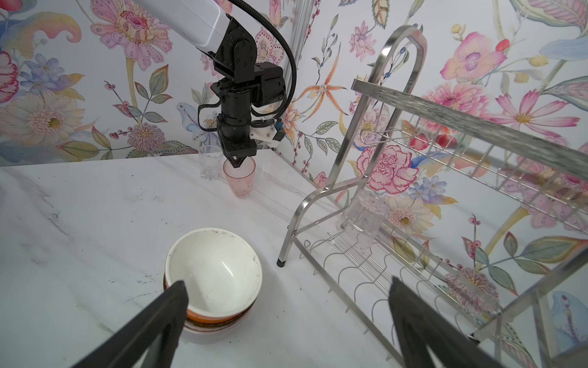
> How far does the dish rack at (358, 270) sit to either side of the jaws?
Options: right 16.2 cm | left 16.2 cm
right 16.2 cm
> What's the approach distance from the fingertips to the dish rack?
Options: 15.4 cm | 25.0 cm
25.0 cm
